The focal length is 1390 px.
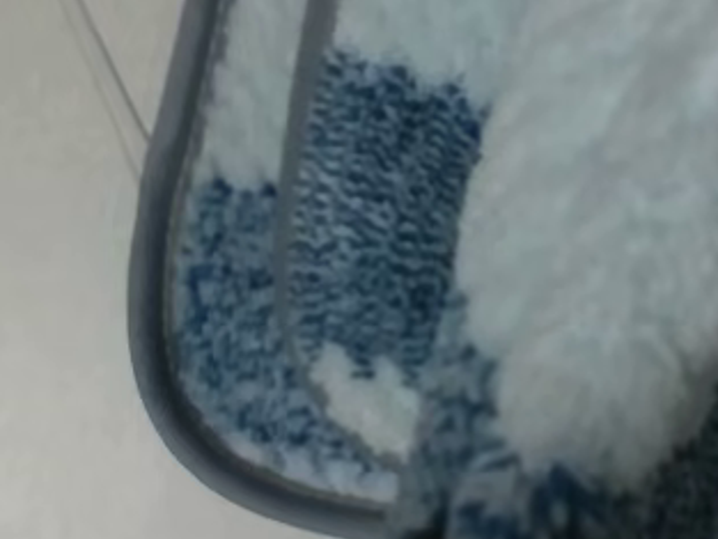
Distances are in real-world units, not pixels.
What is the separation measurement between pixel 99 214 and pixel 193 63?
3.1 cm

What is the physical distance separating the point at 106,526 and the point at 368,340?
2.53 inches

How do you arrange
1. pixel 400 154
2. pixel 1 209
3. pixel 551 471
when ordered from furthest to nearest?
1. pixel 1 209
2. pixel 400 154
3. pixel 551 471

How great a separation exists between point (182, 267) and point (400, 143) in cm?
4.2

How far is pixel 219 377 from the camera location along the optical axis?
0.22 m

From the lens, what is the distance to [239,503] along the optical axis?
226 mm

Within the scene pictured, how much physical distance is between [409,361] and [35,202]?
0.07m

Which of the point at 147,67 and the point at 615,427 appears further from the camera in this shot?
the point at 147,67

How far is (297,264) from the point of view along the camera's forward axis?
20.6 centimetres

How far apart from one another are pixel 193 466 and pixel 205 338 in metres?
0.02

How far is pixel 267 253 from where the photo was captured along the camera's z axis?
8.30 inches

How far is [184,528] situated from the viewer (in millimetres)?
234

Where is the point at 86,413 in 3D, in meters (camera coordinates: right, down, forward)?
(-0.045, 0.024, 0.235)

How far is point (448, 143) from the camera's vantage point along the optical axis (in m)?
0.20

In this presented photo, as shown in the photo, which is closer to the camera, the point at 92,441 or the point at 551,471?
the point at 551,471

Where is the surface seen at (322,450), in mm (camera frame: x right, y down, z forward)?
(-6, 28, 218)

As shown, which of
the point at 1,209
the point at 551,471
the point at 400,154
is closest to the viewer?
the point at 551,471

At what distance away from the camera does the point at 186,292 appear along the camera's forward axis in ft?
0.71

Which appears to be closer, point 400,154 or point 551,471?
point 551,471

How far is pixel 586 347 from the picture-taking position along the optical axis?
10.0cm

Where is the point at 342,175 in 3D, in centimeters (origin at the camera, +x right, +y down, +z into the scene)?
(-0.3, -1.3, 20.1)

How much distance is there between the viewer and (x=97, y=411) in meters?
0.23

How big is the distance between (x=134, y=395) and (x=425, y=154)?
2.71 inches
